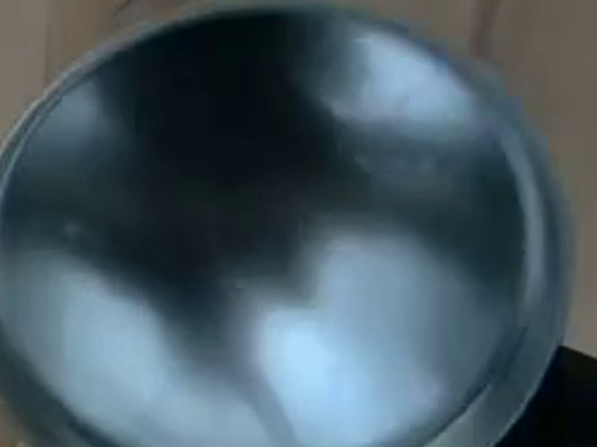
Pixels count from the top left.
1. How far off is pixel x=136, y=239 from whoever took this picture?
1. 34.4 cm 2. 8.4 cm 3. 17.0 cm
2. 8.4 cm
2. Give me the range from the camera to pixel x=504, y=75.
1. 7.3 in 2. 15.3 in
1. 7.3 in
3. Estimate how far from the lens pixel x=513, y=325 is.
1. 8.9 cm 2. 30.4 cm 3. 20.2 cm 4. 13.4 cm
1. 8.9 cm
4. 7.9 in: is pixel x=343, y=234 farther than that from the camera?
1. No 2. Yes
1. No
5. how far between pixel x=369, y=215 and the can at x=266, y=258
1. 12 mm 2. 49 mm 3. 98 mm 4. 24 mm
1. 12 mm
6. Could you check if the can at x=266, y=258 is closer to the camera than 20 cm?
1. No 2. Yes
2. Yes
